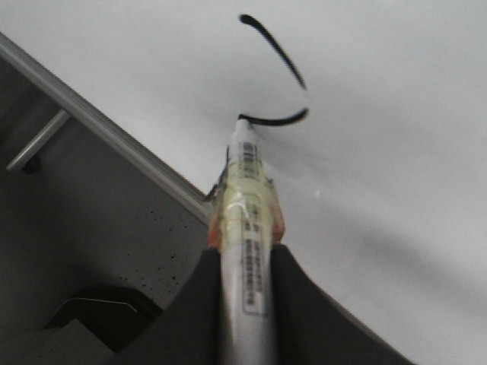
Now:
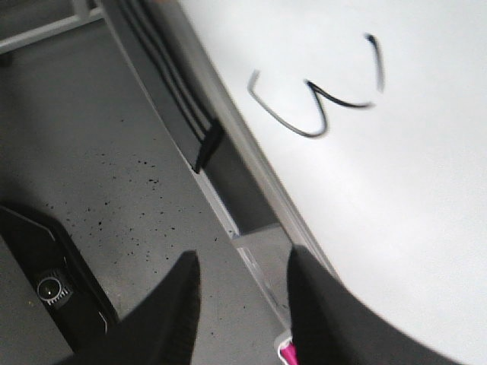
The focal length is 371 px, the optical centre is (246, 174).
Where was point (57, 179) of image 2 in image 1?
[121, 252]
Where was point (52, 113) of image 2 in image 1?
[93, 193]
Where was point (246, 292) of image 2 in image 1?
hidden
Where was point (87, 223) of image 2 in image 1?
[162, 282]
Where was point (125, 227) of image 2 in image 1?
hidden
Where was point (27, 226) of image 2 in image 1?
[108, 308]
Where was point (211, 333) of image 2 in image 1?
hidden
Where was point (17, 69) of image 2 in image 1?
[49, 166]
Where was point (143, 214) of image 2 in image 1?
hidden
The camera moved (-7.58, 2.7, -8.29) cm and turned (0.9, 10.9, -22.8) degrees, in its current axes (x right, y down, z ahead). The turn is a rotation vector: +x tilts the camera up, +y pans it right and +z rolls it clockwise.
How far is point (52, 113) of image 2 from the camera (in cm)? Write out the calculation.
In image 1: (93, 193)
Lens distortion: small
Corrected for the turn = (93, 193) rotated by (-0.9, -10.9, 22.8) degrees = (8, 119)
Parallax in x = 8 - 52 = -44 px
Pixels from centre = 8 - 246 = -238 px
Depth = (focal length × move right - pixels from centre × move ahead) / parallax = (371 × (-7.58) - (-238) × (-8.29)) / (-44) = (-2812.18 - 1973.02) / (-44) = -4785.2 / (-44) = 108.8 cm
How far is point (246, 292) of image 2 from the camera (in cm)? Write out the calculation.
In image 1: hidden, so can't triangulate
Estimated depth ≈ 108.9 cm
